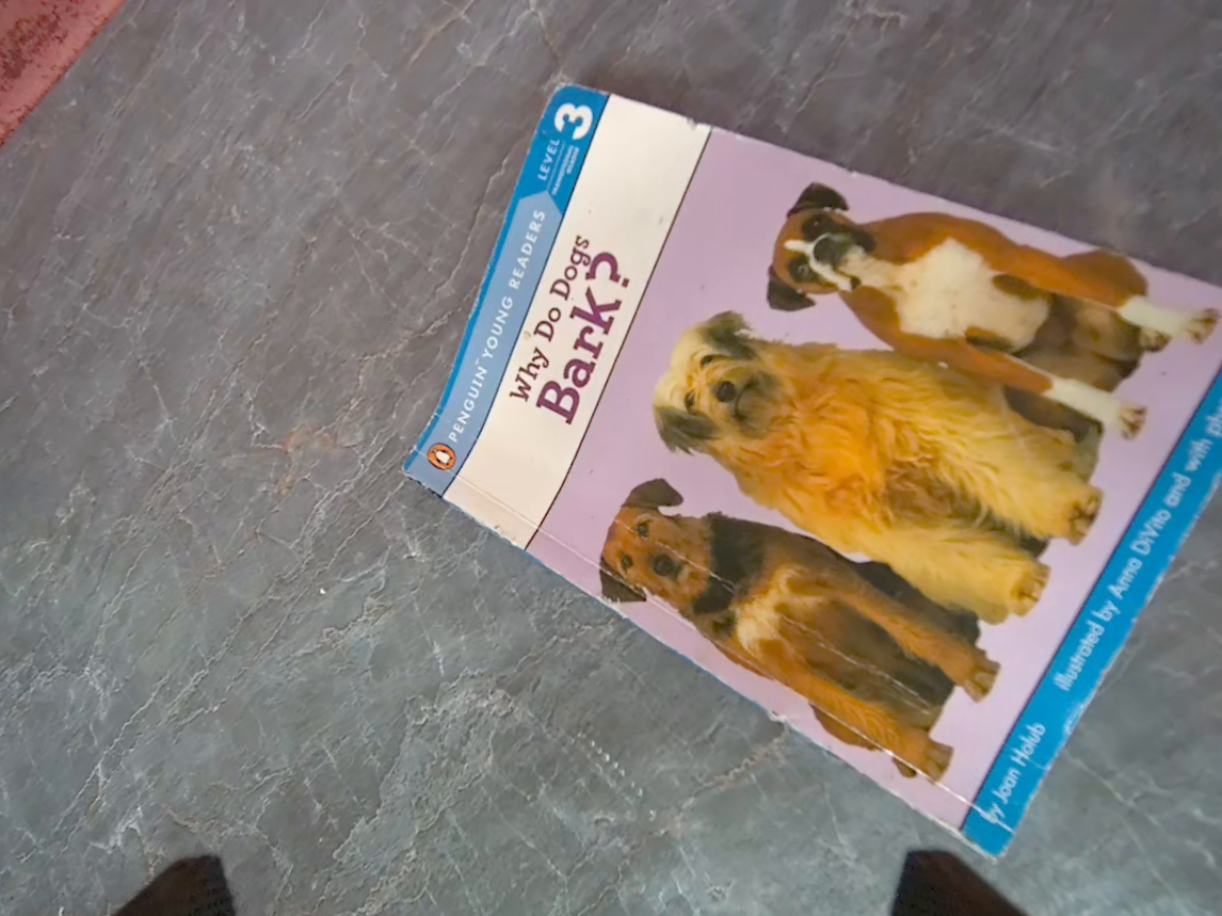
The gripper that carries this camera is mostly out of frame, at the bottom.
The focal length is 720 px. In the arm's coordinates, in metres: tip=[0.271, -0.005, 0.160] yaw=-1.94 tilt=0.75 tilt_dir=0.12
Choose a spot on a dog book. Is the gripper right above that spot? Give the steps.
Dog book: pixel (848, 450)
Where the gripper would land: (741, 745)
Error right in the image ≈ 0.038 m
Error up in the image ≈ 0.085 m
Image right, in the arm's axes = (cos(yaw), sin(yaw)) = (cos(-1.94), sin(-1.94)) = (-0.361, -0.933)
Image up, in the arm's axes = (-sin(yaw), cos(yaw)) = (0.933, -0.361)
Move = error right × image right + error up × image up = 0.038 × (-0.361, -0.933) + 0.085 × (0.933, -0.361) = (0.066, -0.066) m
Goal = tip + move = (0.271, -0.005) + (0.066, -0.066) = (0.337, -0.071) m
Distance to move = √(0.066² + (-0.066)²) = 0.093 m
Lined up (within 0.02 m)? 0.093 ≥ 0.02, so no
